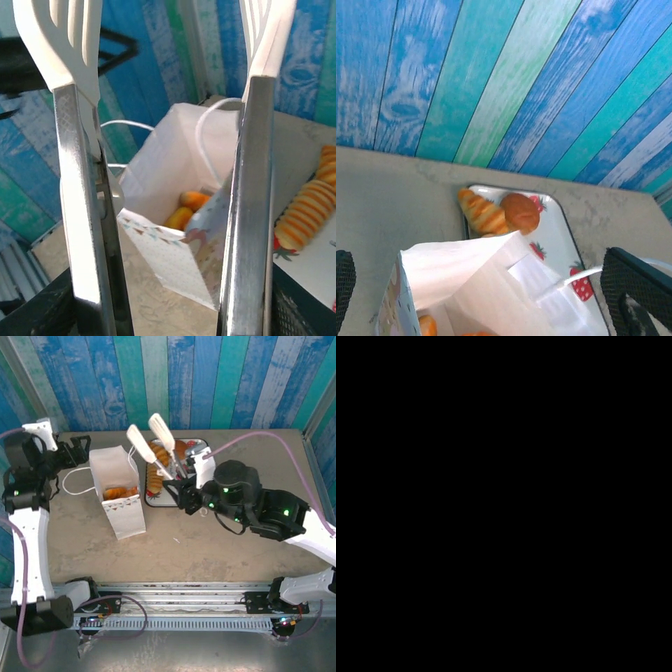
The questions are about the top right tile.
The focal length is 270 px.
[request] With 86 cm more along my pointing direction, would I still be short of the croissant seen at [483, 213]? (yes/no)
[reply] No.
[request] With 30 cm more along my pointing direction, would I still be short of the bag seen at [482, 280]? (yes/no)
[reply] No.
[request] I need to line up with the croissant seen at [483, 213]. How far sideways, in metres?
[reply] Something like 0.012 m to the right.
